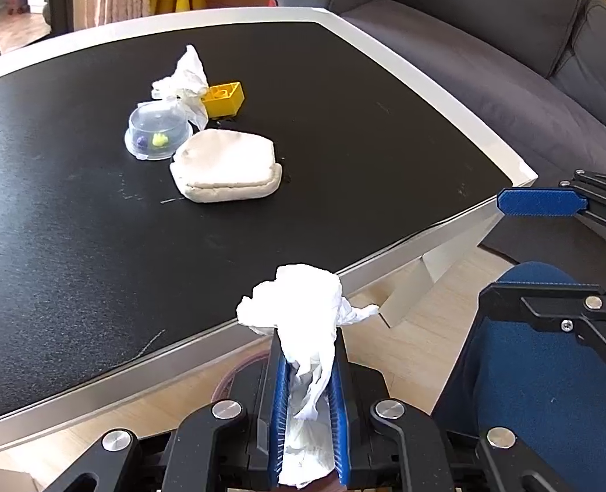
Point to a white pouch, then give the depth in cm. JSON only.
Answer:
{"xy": [226, 166], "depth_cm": 26.0}

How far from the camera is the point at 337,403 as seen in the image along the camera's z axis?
8.1 centimetres

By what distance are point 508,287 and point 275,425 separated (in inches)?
4.16

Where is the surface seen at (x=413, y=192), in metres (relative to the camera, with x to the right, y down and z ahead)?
(0.101, -0.049, 0.315)

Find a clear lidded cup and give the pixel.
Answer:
[155,134]

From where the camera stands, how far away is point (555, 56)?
0.881 metres

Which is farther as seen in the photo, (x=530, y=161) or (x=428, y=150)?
(x=530, y=161)

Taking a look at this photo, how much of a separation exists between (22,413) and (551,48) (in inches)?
57.57

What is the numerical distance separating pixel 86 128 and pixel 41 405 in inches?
9.72

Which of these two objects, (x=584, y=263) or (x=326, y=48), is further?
(x=584, y=263)

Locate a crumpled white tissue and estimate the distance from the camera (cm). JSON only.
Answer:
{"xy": [299, 306], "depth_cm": 11.2}

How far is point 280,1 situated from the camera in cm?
67.5

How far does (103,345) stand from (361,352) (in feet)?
1.948

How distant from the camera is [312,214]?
27.2cm

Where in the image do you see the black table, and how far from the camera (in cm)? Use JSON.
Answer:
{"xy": [12, 238], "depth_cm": 19.9}

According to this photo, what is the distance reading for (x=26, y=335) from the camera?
0.544ft

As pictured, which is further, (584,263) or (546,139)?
(584,263)

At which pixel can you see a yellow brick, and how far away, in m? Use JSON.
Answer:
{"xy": [224, 97], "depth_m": 0.294}

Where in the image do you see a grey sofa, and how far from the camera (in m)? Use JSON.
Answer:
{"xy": [479, 11], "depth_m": 0.878}

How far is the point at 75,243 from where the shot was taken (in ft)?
0.693

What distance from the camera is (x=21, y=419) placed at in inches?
5.50

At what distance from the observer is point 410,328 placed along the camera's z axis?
0.757 m

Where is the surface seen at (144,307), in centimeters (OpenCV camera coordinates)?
(-9.6, 3.6, 19.8)
